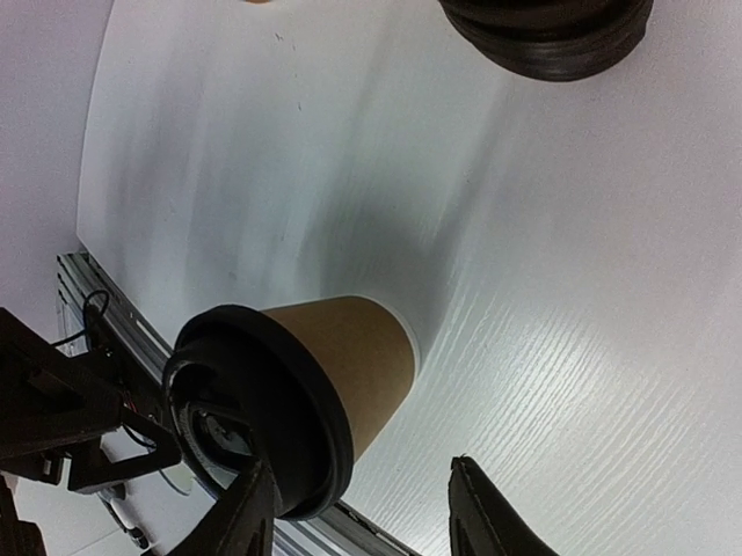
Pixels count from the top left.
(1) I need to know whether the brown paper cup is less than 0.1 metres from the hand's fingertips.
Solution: yes
